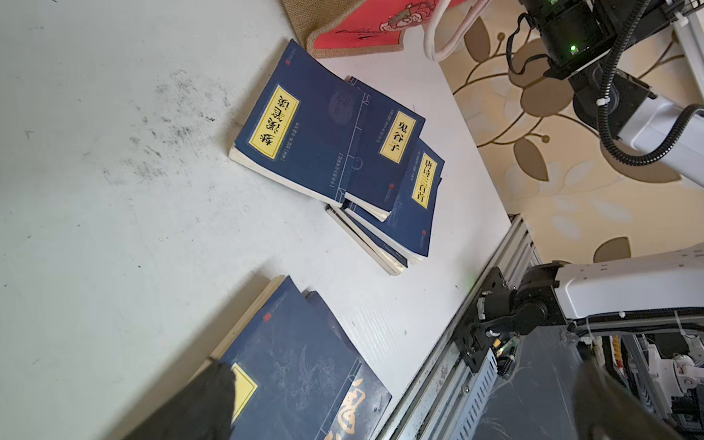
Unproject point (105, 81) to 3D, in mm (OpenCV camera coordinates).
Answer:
(-209, -114, 321)

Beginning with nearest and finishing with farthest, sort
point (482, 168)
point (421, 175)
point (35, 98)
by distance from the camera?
point (35, 98)
point (421, 175)
point (482, 168)

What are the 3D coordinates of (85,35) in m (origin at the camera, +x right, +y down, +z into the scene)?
(-0.226, -0.151, 0.320)

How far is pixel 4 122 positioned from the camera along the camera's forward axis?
28.0 cm

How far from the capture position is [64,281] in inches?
11.08

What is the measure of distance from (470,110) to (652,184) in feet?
1.310

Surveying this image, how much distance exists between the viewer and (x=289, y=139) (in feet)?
1.299

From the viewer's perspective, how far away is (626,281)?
0.398 m

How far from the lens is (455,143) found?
2.179 ft

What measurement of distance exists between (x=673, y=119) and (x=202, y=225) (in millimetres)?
495

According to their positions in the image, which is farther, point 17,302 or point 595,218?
point 595,218

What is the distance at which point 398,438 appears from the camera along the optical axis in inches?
16.39

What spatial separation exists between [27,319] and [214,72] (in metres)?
0.247

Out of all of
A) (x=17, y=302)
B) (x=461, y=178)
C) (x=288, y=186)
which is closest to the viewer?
(x=17, y=302)

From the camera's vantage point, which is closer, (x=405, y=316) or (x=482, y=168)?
(x=405, y=316)

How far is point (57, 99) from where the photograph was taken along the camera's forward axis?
0.983 ft

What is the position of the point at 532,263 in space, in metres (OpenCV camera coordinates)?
(0.423, 0.095, 0.747)

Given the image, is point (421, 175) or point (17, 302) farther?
point (421, 175)

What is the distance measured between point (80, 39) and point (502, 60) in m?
0.690

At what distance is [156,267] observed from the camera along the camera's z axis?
12.39 inches

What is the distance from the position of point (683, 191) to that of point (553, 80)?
12.33 inches

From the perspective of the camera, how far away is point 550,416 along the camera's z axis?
0.627 meters

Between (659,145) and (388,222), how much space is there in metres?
0.324
